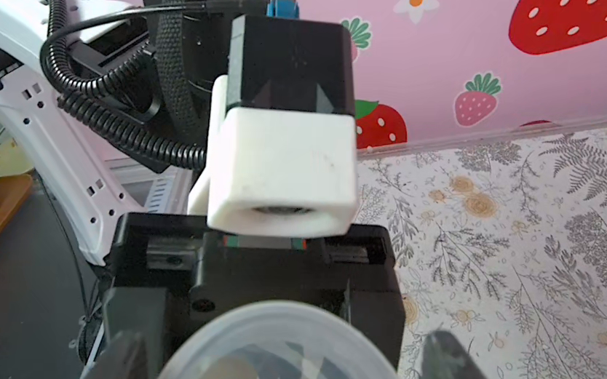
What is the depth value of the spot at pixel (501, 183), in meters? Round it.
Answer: About 0.69m from the camera.
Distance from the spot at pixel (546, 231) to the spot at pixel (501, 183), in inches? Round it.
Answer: Roughly 3in.
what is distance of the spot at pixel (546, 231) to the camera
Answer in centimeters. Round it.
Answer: Close to 63cm.
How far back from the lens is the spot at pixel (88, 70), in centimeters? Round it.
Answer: The spot at pixel (88, 70) sits about 26cm away.
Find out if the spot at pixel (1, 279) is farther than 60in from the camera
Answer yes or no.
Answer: no
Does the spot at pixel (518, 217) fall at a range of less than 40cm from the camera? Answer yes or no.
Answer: no
